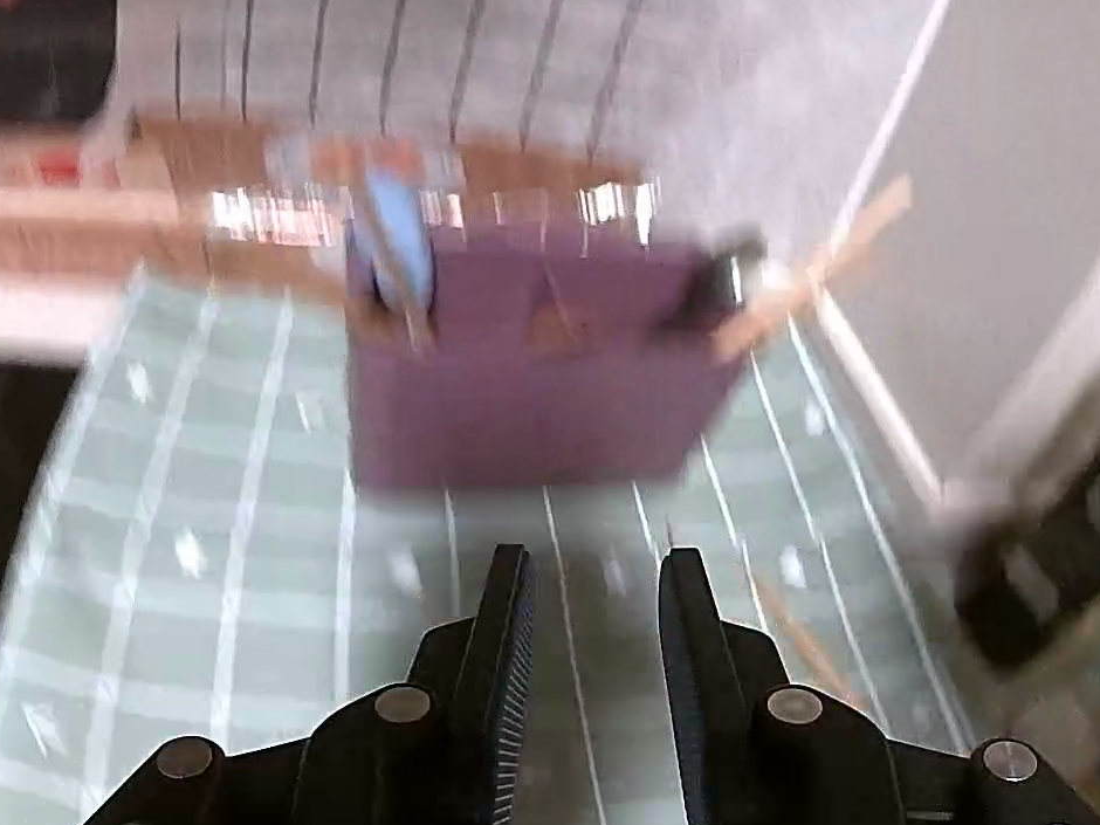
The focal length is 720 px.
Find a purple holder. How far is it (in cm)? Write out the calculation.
Pixel: (468, 413)
Edge pixels: (349, 361), (712, 351)
Apparent span = √((712 − 349)² + (361 − 351)²) = 363 px
Physical span ≈ 15.6 cm
Distance = focal length × physical span ÷ apparent span = 720 × 15.6 ÷ 363 = 30.9 cm
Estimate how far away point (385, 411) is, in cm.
29.3
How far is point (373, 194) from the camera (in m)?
0.306
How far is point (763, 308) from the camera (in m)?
0.339
